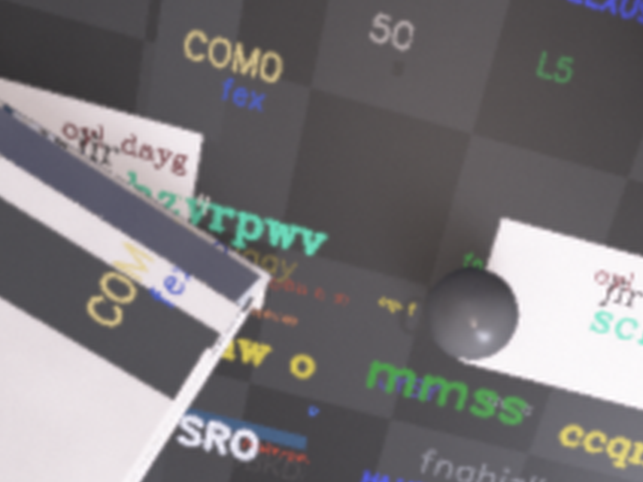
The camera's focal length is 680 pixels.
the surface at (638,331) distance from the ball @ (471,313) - 5.7 centimeters.
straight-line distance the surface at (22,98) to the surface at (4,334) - 6.4 centimeters.
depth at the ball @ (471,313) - 16.5 centimeters.
